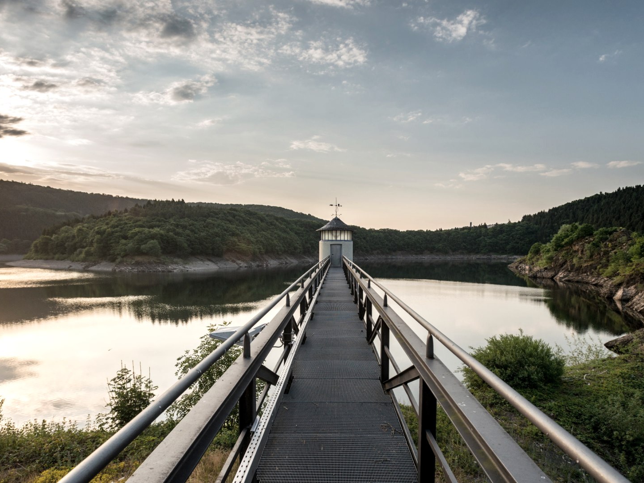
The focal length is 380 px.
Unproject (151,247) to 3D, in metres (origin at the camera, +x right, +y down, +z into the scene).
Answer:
(-35.41, 1.43, 78.78)

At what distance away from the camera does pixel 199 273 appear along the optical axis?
2977 inches

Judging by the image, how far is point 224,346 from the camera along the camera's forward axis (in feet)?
9.50

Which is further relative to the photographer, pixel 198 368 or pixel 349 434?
pixel 349 434

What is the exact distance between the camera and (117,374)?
1567cm

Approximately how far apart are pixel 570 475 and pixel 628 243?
52.3 metres

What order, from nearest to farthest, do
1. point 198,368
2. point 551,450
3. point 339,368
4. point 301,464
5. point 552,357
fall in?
point 198,368 → point 301,464 → point 339,368 → point 551,450 → point 552,357

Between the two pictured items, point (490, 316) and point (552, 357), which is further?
point (490, 316)

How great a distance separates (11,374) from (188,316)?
13.4 metres

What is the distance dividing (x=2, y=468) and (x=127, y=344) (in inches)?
564

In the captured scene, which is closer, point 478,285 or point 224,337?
point 224,337

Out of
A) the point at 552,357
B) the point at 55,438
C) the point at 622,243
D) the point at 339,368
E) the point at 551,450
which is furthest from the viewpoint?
the point at 622,243

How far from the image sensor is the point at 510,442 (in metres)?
2.00

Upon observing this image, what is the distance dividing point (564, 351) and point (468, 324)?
299 inches

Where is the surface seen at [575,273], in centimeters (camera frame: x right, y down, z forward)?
(3854, 486, 5710)

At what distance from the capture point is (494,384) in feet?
7.00

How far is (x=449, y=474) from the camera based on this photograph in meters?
2.85

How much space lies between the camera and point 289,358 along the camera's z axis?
17.5 ft

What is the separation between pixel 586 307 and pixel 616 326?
761cm

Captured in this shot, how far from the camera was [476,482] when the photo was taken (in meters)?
7.25

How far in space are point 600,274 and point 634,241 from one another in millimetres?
7778

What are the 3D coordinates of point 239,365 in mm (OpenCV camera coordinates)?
(-684, 1035, 3158)

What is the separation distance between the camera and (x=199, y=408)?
2.40 m
